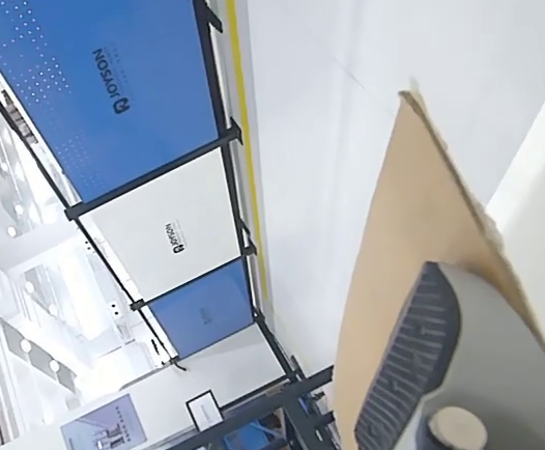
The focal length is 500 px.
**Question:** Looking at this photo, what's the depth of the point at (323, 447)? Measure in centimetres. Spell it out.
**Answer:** eighty-three centimetres

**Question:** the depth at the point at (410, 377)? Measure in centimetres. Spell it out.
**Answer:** nine centimetres

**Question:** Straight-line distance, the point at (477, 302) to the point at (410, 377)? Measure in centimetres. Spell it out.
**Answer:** two centimetres

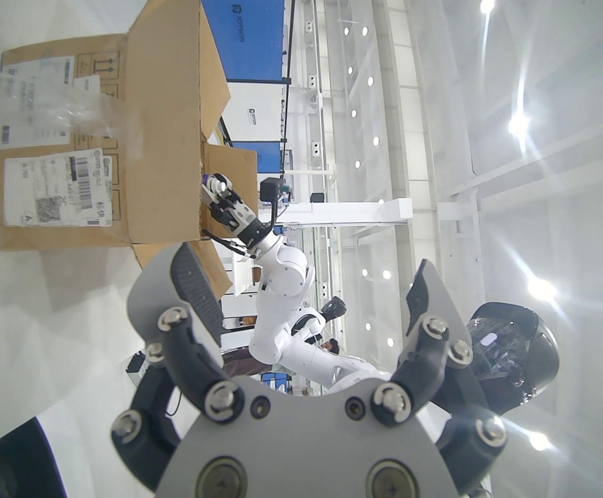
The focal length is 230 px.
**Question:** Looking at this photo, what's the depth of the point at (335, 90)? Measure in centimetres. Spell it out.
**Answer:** six hundred fifty-seven centimetres

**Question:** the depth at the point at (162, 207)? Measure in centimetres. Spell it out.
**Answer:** twenty-one centimetres

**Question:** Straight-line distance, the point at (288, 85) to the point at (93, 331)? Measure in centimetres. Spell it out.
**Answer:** three hundred twenty-four centimetres

